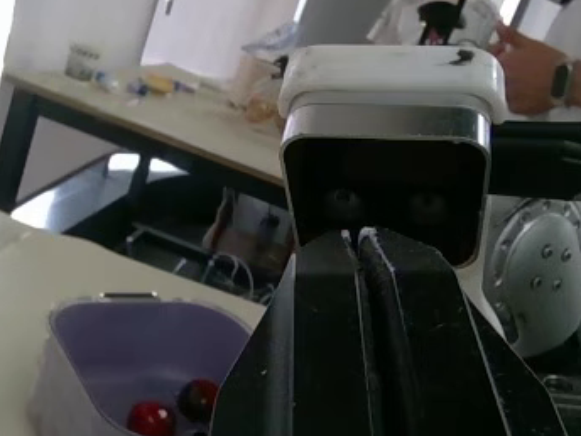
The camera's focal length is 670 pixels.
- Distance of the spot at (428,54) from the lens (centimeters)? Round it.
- about 13 cm
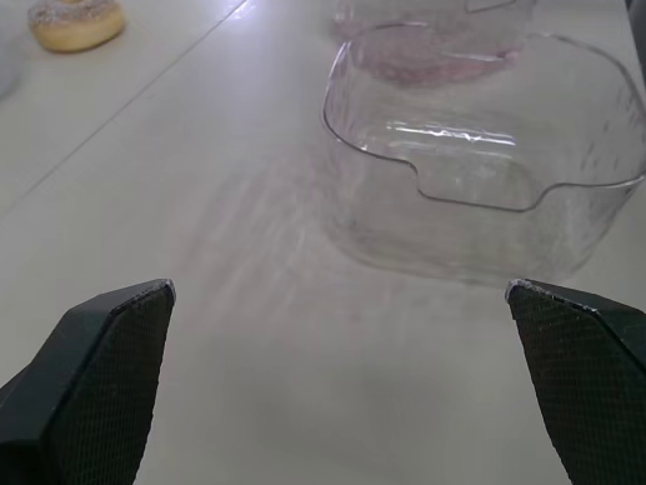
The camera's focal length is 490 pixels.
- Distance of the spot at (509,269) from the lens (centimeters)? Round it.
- about 27 cm
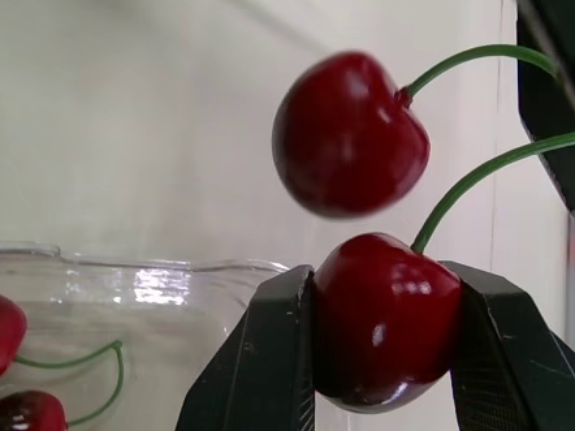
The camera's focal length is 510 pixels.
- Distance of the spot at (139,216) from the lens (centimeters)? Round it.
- about 23 cm
